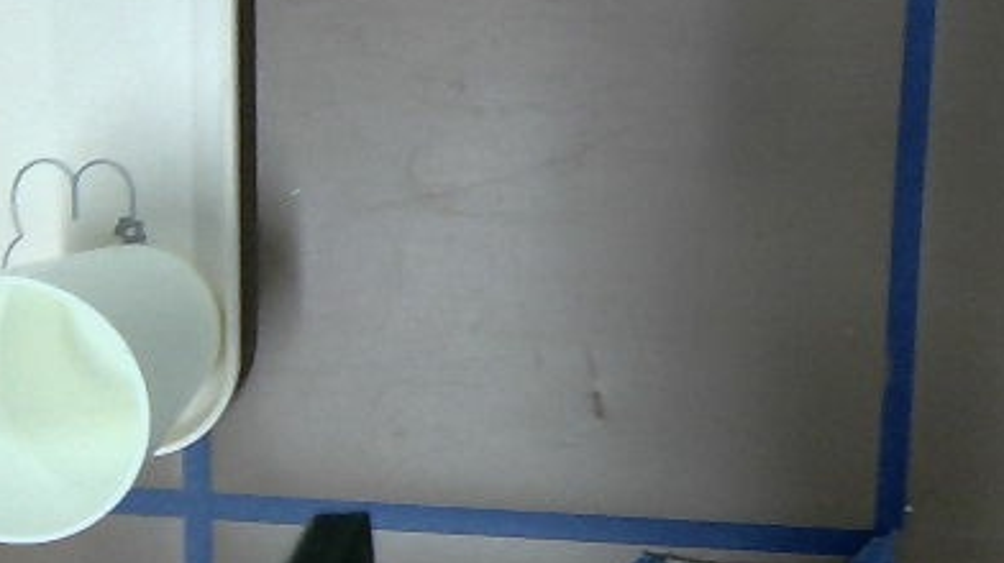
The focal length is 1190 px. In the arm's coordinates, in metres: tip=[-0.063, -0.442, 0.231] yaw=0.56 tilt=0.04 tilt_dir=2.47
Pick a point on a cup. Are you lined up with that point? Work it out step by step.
Cup: at (29, 385)
Where the gripper would land: (708, 228)
Error right in the image ≈ -0.224 m
Error up in the image ≈ -0.043 m
Image right, in the arm's axes = (cos(yaw), sin(yaw)) = (cos(0.56), sin(0.56)) = (0.847, 0.531)
Image up, in the arm's axes = (-sin(yaw), cos(yaw)) = (-0.531, 0.847)
Move = error right × image right + error up × image up = -0.224 × (0.847, 0.531) + (-0.043) × (-0.531, 0.847) = (-0.167, -0.155) m
New position = tip + move = (-0.063, -0.442) + (-0.167, -0.155) = (-0.230, -0.597) m
Distance to move = √((-0.167)² + (-0.155)²) = 0.228 m
Lined up (within 0.02 m)? 0.228 ≥ 0.02, so no
